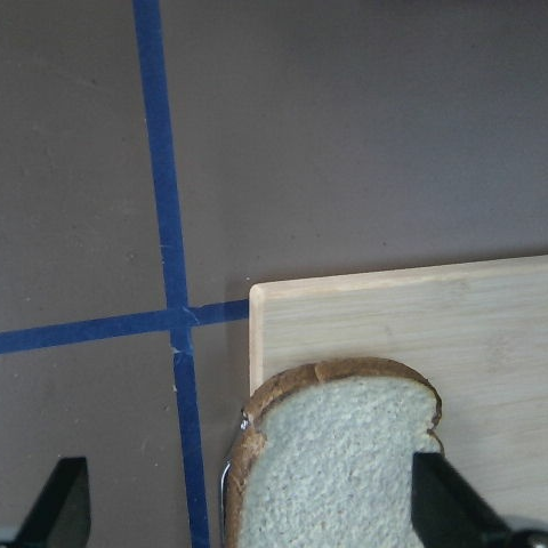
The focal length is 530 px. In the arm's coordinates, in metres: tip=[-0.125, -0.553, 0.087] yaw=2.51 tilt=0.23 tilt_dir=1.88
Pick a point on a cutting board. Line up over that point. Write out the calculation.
Cutting board: at (482, 328)
Going straight down, the gripper lands at: (195, 351)
Offset right in the picture ~ 0.137 m
Offset up in the picture ~ 0.005 m
Picture right, in the arm's axes = (cos(yaw), sin(yaw)) = (cos(2.51), sin(2.51)) = (-0.807, 0.590)
Picture up, in the arm's axes = (-sin(yaw), cos(yaw)) = (-0.590, -0.807)
Move = offset right * picture right + offset up * picture up = 0.137 * (-0.807, 0.590) + 0.005 * (-0.590, -0.807) = (-0.114, 0.077) m
Target = tip + move = (-0.125, -0.553) + (-0.114, 0.077) = (-0.239, -0.476) m
Distance to move = sqrt((-0.114)**2 + 0.077**2) = 0.138 m
Lined up before the move (within 0.02 m)? 0.138 >= 0.02, so no
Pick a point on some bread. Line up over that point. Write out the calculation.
Bread: at (320, 478)
Going straight down, the gripper lands at: (195, 351)
Offset right in the picture ~ 0.053 m
Offset up in the picture ~ -0.059 m
Picture right, in the arm's axes = (cos(yaw), sin(yaw)) = (cos(2.51), sin(2.51)) = (-0.807, 0.590)
Picture up, in the arm's axes = (-sin(yaw), cos(yaw)) = (-0.590, -0.807)
Move = offset right * picture right + offset up * picture up = 0.053 * (-0.807, 0.590) + (-0.059) * (-0.590, -0.807) = (-0.008, 0.079) m
Target = tip + move = (-0.125, -0.553) + (-0.008, 0.079) = (-0.133, -0.474) m
Distance to move = sqrt((-0.008)**2 + 0.079**2) = 0.079 m
Lined up before the move (within 0.02 m)? 0.079 >= 0.02, so no
